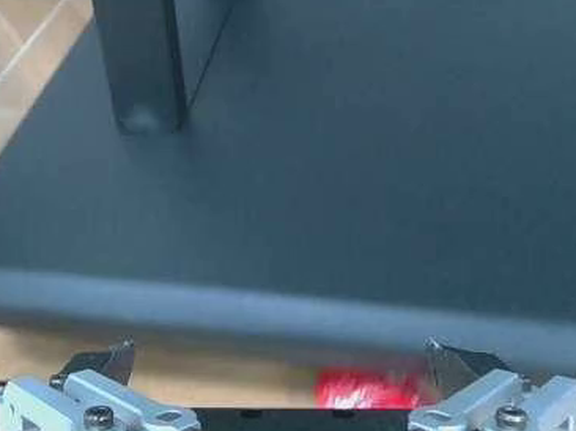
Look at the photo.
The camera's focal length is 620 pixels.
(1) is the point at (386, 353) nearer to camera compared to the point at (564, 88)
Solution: Yes.
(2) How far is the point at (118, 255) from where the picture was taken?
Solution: About 301 mm.
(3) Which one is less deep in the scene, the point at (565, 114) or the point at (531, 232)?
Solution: The point at (531, 232).
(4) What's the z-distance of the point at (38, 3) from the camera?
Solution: About 658 mm.
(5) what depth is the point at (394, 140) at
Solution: About 347 mm.
